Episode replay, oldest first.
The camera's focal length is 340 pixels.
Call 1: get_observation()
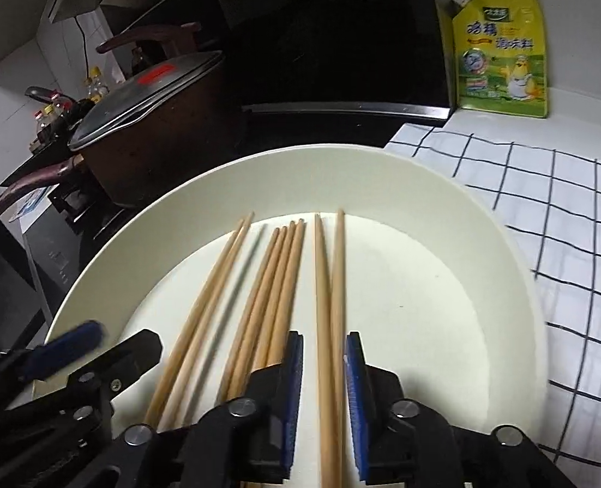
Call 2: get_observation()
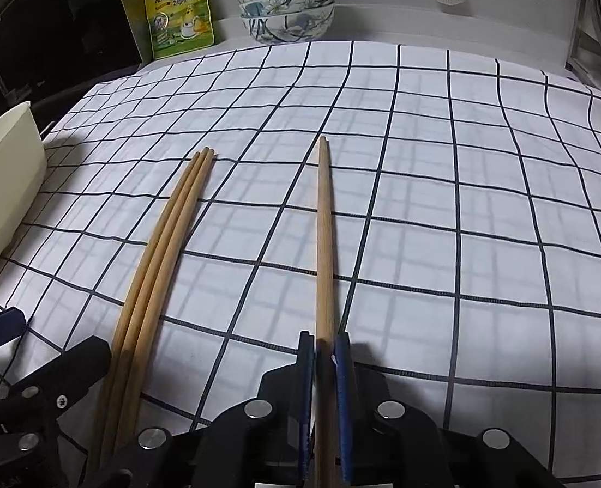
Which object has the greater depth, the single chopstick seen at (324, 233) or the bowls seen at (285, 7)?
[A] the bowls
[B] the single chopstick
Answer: [A]
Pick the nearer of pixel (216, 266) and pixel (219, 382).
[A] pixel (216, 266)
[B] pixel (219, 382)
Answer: [B]
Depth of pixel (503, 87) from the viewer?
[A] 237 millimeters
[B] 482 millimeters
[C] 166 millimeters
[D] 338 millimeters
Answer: [A]
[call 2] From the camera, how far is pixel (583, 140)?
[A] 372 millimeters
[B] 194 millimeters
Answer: [B]
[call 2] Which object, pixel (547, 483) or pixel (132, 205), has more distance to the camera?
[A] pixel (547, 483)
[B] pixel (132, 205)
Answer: [B]
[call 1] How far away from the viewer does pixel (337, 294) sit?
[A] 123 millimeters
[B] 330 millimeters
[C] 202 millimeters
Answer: [C]
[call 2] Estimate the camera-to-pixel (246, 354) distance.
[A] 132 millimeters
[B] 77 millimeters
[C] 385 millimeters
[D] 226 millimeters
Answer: [A]
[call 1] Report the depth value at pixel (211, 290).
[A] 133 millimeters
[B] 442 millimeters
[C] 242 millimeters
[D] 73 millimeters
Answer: [C]
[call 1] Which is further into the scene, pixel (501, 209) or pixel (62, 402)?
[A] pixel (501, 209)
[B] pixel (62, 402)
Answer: [A]
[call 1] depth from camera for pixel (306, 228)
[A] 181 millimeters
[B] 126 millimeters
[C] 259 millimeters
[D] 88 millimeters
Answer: [C]
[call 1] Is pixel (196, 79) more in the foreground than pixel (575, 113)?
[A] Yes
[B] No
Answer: [A]
